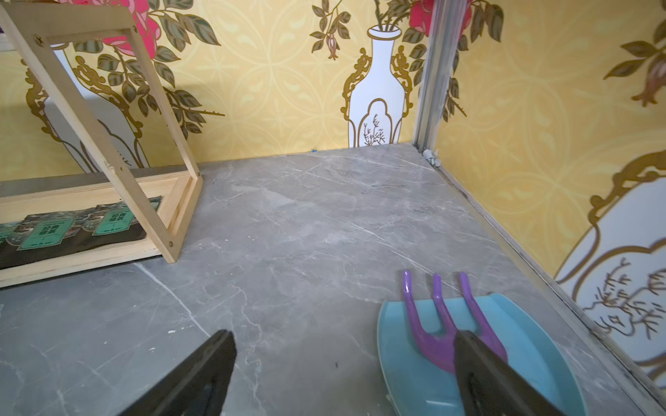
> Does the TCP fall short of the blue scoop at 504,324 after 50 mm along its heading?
yes
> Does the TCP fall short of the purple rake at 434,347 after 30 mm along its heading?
yes
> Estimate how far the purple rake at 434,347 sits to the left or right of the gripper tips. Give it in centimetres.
I'd say 8 cm to the right.
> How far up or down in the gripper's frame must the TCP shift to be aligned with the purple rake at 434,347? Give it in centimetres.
The gripper should go 10 cm down.
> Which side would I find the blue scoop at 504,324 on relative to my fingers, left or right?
Pretty sure it's right.
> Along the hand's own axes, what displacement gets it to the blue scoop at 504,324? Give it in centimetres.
Move the gripper 15 cm to the right, 10 cm down and 9 cm forward.
